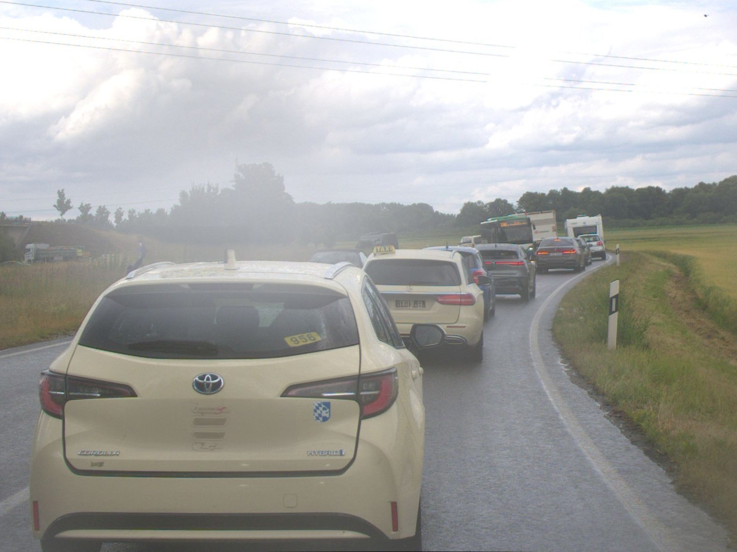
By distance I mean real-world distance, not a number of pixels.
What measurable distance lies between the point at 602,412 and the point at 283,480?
8668mm

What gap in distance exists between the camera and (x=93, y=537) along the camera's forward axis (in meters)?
6.46

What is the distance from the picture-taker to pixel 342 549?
630 cm

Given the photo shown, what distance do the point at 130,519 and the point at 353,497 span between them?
0.89m

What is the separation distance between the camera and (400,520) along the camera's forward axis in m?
6.22

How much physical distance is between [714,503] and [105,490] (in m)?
4.18

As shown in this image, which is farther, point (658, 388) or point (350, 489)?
point (658, 388)

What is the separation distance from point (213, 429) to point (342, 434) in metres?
0.52

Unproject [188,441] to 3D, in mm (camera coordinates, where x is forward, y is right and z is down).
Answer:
(6329, -720, 661)

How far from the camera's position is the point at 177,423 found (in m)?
6.36

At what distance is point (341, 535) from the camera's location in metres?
6.37

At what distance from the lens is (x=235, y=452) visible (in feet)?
20.9

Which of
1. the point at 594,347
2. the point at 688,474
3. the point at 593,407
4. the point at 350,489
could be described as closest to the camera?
the point at 350,489

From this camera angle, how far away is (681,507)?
9.57 m

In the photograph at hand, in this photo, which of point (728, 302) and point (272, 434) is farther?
point (728, 302)

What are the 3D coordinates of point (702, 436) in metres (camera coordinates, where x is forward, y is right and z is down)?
(12.05, 2.56, 1.22)

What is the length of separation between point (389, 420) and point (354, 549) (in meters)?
0.54

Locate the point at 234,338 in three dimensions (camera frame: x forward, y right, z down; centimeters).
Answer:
(702, -60, 28)

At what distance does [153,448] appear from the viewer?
20.7 feet

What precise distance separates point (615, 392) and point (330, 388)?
1021 centimetres

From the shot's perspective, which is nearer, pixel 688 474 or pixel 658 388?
pixel 688 474

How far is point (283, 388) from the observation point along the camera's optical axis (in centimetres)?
636

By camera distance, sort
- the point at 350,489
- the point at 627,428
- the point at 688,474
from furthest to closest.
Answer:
the point at 627,428, the point at 688,474, the point at 350,489
